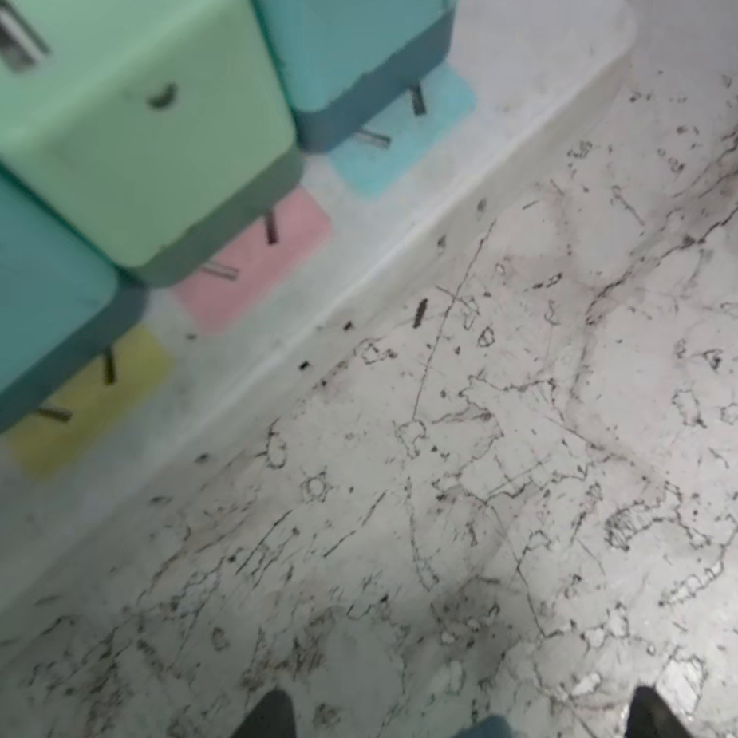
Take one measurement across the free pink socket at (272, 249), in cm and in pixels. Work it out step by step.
Real size ≈ 3.2 cm
Edges: (191, 314), (321, 211)
Apparent size = sqrt((321 - 191)^2 + (314 - 211)^2) = 166 px
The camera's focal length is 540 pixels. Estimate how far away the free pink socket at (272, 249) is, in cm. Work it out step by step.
Distance from the camera = focal length * real size / apparent size = 540 * 3.2 / 166 = 10.4 cm
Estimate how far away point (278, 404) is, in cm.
12.3
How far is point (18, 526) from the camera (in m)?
0.10
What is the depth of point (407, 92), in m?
0.11
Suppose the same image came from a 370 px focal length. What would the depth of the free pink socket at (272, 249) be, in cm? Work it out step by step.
Distance from the camera = focal length * real size / apparent size = 370 * 3.2 / 166 = 7.1 cm
